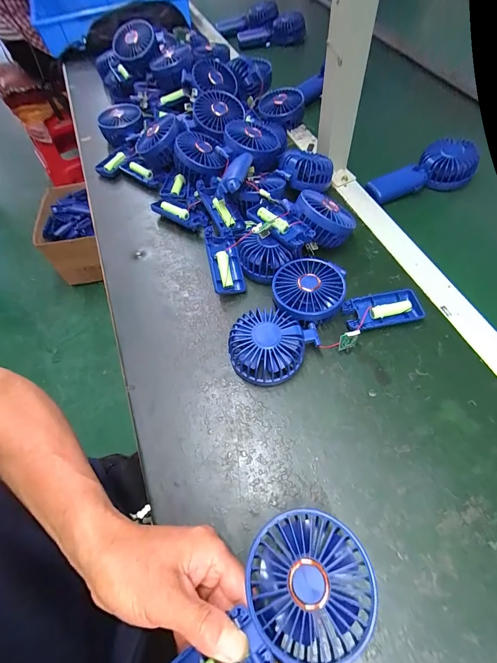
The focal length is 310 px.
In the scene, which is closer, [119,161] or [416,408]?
[416,408]

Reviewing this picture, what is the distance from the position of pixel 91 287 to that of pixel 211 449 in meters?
1.24

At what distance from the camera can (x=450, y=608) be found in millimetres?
256

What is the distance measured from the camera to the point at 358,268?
1.456ft

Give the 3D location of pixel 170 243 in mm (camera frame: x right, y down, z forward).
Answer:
(-121, -136, 489)

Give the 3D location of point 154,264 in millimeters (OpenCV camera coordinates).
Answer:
(-139, -99, 465)

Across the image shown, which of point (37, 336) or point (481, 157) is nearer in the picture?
point (481, 157)

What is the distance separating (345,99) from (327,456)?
1.645 feet

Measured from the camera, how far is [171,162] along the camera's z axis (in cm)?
54.7

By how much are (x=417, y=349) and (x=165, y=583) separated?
0.34 meters

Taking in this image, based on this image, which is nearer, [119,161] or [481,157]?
[481,157]

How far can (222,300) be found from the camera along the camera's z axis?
428mm

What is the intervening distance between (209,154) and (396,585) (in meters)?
0.58

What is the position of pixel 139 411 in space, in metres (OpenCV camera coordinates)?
(-0.125, 0.093, 0.362)

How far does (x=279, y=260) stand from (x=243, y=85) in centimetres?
46.8

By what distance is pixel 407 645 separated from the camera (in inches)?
9.70

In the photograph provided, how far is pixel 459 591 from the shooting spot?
260 millimetres

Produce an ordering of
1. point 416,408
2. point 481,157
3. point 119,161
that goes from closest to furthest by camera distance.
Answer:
1. point 416,408
2. point 481,157
3. point 119,161

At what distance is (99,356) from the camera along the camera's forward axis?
1202mm

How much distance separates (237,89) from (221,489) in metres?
0.72

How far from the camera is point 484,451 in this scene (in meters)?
0.32

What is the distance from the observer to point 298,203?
0.42m

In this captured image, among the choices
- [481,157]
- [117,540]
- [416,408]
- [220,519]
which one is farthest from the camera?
[481,157]
